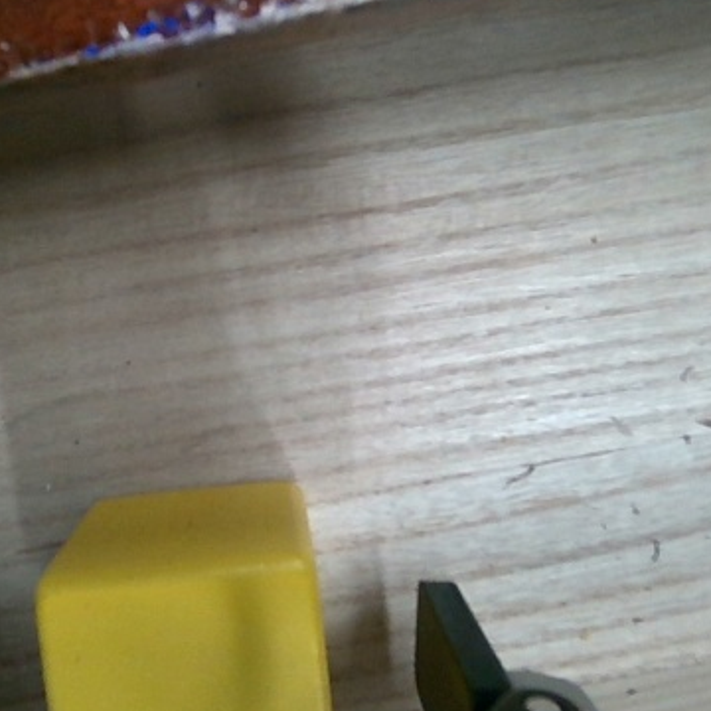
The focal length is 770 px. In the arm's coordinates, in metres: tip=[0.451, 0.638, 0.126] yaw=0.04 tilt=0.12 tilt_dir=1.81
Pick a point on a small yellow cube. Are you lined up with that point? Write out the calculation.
Small yellow cube: at (184, 658)
Going straight down, the gripper lands at: (199, 599)
Gap right in the picture ~ 0.000 m
Gap up in the picture ~ 0.002 m
Picture right, in the arm's axes = (cos(yaw), sin(yaw)) = (cos(0.04), sin(0.04)) = (0.999, 0.040)
Picture up, in the arm's axes = (-sin(yaw), cos(yaw)) = (-0.040, 0.999)
Move = gap right * picture right + gap up * picture up = 0.000 * (0.999, 0.040) + 0.002 * (-0.040, 0.999) = (0.000, 0.002) m
Target = tip + move = (0.451, 0.638) + (0.000, 0.002) = (0.451, 0.640) m
Distance to move = sqrt(0.000**2 + 0.002**2) = 0.002 m
Lined up (within 0.02 m)? 0.002 < 0.02, so yes
